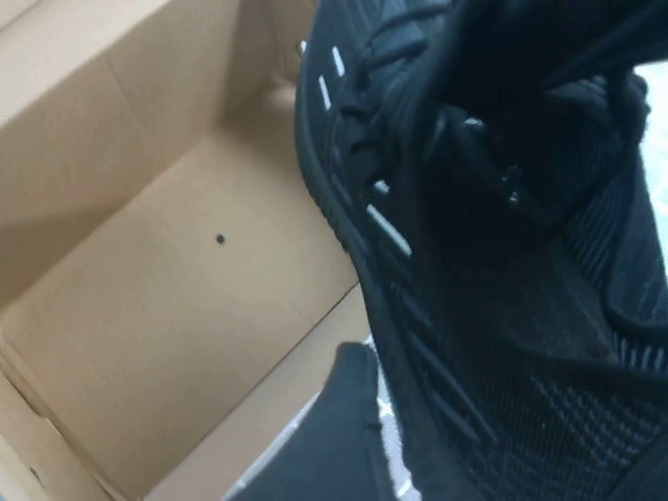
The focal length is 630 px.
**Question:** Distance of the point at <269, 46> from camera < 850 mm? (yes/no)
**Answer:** Yes.

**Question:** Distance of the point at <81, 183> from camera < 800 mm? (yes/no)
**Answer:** Yes.

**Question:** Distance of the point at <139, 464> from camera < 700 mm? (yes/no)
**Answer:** Yes.

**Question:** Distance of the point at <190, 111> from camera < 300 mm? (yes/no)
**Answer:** No.

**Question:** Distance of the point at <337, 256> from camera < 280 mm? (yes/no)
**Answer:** No.

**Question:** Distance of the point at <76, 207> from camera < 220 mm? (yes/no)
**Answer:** No.

